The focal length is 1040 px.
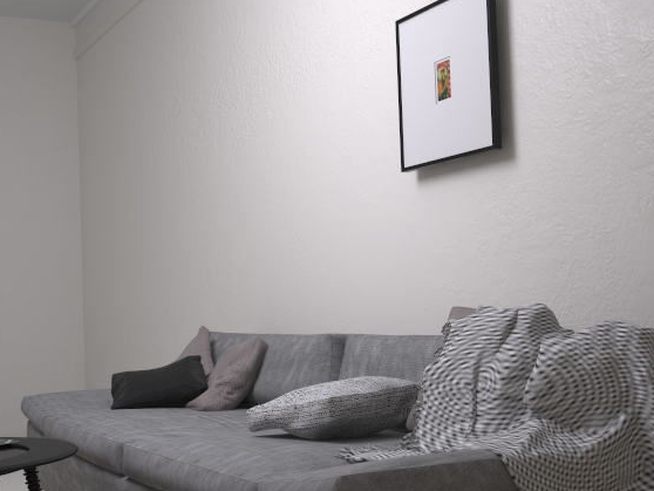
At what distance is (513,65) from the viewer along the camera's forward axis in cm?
343

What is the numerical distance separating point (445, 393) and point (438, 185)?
1199 millimetres

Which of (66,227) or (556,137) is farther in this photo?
(66,227)

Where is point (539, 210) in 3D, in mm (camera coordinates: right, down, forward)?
(679, -112, 3318)

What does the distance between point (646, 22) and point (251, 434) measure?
172 cm

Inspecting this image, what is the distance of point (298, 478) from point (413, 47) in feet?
6.58

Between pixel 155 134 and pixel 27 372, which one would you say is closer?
pixel 155 134

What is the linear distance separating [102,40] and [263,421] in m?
5.16

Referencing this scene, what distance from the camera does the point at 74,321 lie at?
26.7 feet

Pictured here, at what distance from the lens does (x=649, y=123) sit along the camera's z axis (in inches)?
114

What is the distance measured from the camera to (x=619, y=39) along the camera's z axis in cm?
301

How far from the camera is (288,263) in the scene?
492cm

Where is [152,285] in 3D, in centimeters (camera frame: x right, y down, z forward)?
(-112, 26, 667)

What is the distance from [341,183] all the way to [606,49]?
163 centimetres

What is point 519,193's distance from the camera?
3.41 meters

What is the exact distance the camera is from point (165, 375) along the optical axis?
440cm

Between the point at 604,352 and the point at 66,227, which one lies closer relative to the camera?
the point at 604,352

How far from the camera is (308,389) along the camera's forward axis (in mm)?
3192

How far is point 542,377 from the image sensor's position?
2539mm

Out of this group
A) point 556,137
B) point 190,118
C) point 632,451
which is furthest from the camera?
point 190,118

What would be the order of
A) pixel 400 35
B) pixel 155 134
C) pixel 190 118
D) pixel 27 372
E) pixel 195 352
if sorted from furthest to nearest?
pixel 27 372, pixel 155 134, pixel 190 118, pixel 195 352, pixel 400 35

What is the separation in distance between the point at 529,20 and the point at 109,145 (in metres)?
4.70

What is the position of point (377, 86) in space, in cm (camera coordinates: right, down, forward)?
(20, -64, 420)
